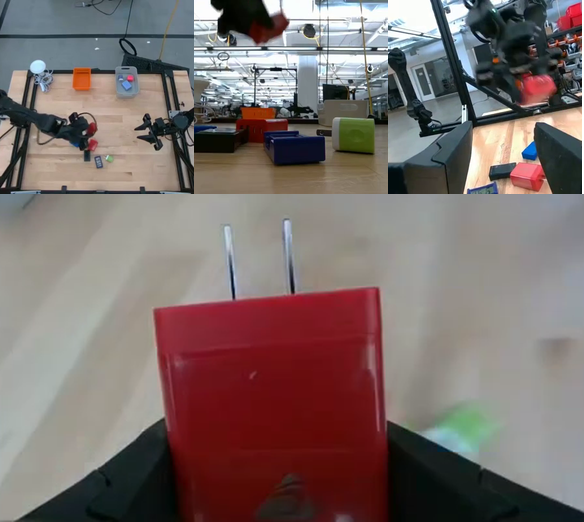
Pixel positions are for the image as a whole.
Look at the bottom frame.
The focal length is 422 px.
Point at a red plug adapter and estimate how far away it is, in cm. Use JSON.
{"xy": [271, 425], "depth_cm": 8.4}
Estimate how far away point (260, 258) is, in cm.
35.0
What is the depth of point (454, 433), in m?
0.29
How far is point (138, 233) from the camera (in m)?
0.36
